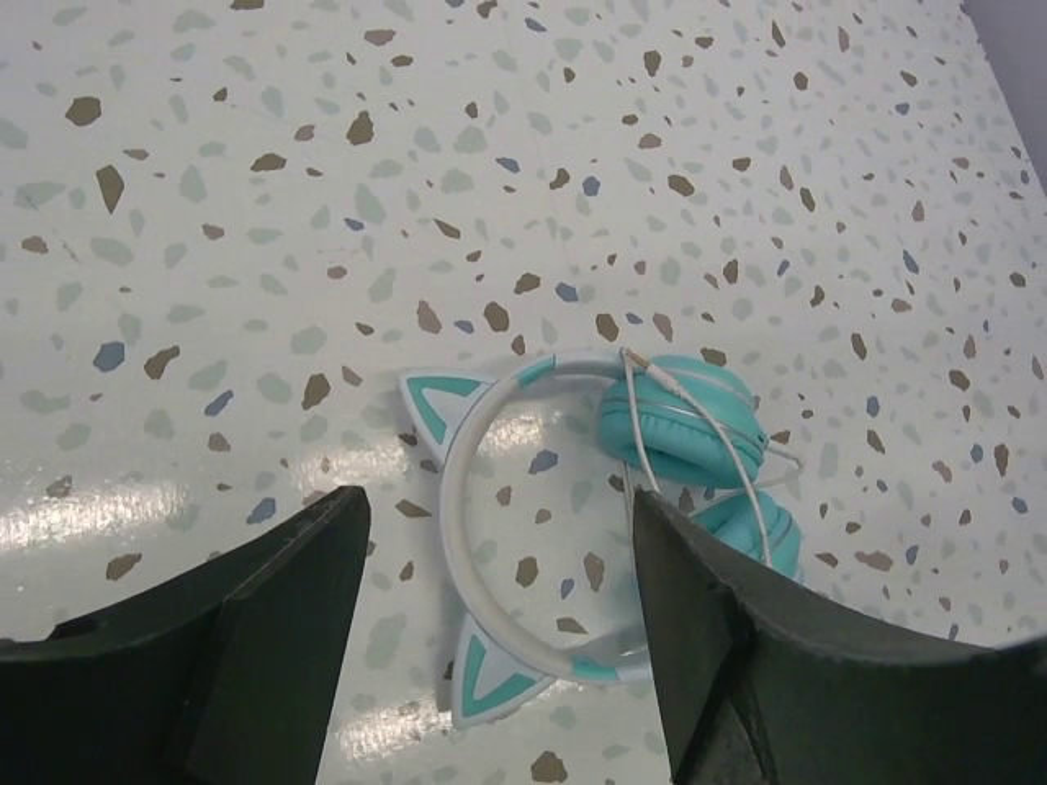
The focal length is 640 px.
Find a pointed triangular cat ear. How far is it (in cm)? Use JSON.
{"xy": [493, 682], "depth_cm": 30.0}
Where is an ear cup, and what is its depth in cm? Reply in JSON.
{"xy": [684, 448], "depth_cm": 31.0}
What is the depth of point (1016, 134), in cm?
60.3
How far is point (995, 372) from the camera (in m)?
0.507
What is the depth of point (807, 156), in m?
0.498
